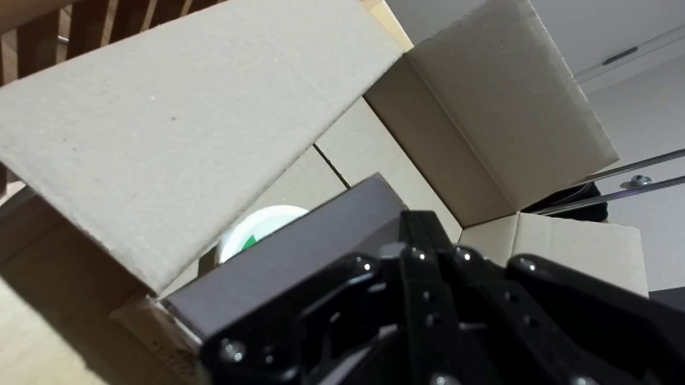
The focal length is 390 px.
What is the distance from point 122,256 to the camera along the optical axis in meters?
0.204

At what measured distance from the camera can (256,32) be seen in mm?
336

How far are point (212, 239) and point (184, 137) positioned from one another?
7.0cm

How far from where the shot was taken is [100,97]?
236 millimetres

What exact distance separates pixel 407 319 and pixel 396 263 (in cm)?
4.2

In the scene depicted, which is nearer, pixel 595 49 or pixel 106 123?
pixel 106 123

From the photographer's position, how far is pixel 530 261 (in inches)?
4.71

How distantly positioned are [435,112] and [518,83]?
10.2 centimetres

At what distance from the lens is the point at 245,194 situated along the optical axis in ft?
0.861

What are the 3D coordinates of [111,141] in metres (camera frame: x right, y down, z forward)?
(-0.134, -0.030, 0.226)

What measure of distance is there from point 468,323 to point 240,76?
0.855ft

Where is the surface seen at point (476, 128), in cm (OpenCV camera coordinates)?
(16.9, -8.4, 50.5)

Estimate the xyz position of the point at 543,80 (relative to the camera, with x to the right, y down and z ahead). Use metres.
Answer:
(0.227, -0.129, 0.448)

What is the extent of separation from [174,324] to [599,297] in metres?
0.200

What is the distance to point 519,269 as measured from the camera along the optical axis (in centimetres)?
11.8

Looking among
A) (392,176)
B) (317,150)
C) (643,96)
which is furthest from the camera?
(643,96)

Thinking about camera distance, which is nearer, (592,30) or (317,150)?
(317,150)

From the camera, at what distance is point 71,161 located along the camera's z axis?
0.210 m

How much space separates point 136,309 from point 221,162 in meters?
0.103

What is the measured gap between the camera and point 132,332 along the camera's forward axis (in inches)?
10.70

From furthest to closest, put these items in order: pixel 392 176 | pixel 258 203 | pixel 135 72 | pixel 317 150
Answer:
1. pixel 392 176
2. pixel 317 150
3. pixel 258 203
4. pixel 135 72

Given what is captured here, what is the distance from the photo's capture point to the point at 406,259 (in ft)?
0.410
